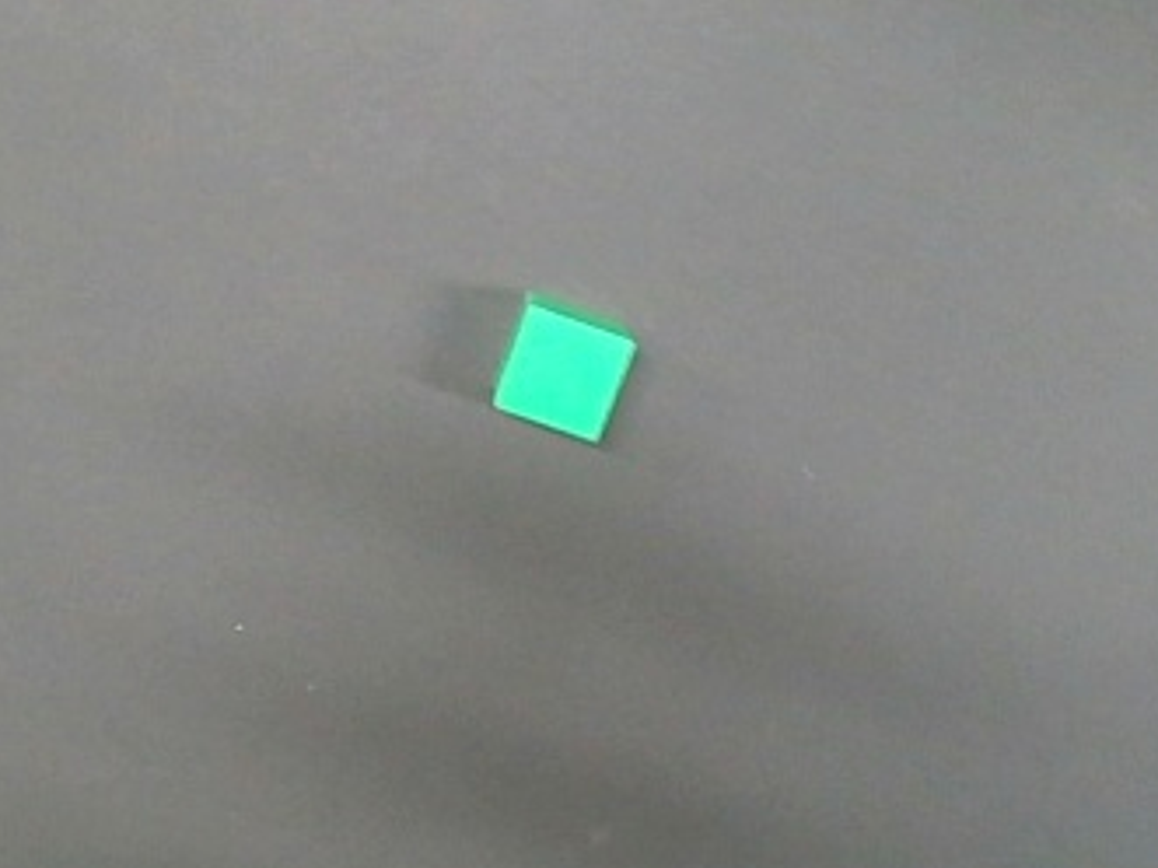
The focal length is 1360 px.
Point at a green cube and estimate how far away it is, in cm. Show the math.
Position in the image: (572, 355)
Endpoints: (507, 348), (619, 388)
Apparent size = sqrt((619 - 507)^2 + (388 - 348)^2) = 119 px
Physical size: about 3.9 cm
Depth = focal length * physical size / apparent size = 1360 * 3.9 / 119 = 44.6 cm
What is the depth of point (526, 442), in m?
0.480
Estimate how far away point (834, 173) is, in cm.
44.8
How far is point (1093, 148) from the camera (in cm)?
44.3
